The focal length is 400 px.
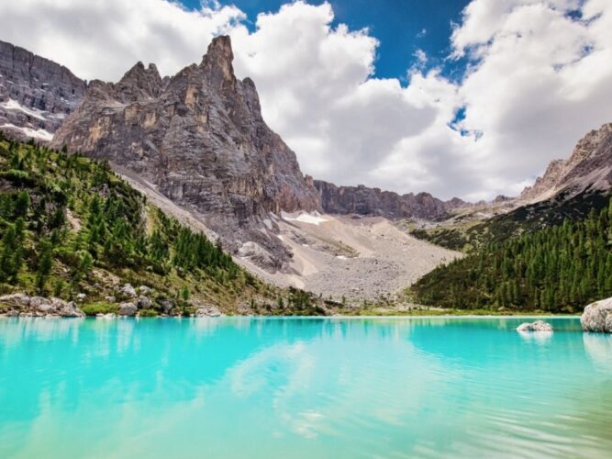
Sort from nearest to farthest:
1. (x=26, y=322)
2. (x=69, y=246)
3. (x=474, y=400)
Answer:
(x=474, y=400) → (x=26, y=322) → (x=69, y=246)

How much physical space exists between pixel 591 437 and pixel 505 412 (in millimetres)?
2743

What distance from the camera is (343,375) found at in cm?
1980

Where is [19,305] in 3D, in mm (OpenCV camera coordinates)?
(-39110, 10370, 56290)

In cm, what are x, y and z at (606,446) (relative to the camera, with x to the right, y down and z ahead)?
(701, 507, 927)

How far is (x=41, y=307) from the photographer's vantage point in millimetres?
57867

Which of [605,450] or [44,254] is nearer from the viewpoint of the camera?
[605,450]

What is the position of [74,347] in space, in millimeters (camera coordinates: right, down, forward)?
(-15514, 7931, 27560)

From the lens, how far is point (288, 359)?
25.5 m

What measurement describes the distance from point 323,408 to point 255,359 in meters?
12.7

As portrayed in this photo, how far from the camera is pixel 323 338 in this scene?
43.4 meters

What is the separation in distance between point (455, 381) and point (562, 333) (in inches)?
1446

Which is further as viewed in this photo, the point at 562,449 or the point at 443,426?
the point at 443,426

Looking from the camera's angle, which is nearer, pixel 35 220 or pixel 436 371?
pixel 436 371

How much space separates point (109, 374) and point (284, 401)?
9.32 m

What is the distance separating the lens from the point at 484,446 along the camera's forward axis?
9.53 m

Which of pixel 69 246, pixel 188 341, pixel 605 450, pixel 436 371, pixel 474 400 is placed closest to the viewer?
pixel 605 450

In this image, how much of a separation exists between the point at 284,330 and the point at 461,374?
126 ft

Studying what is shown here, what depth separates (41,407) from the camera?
506 inches

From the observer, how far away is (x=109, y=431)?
10.7 m

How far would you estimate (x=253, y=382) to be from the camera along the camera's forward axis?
18.1 meters

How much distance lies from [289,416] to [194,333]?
34402 mm

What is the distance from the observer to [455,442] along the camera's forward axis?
389 inches
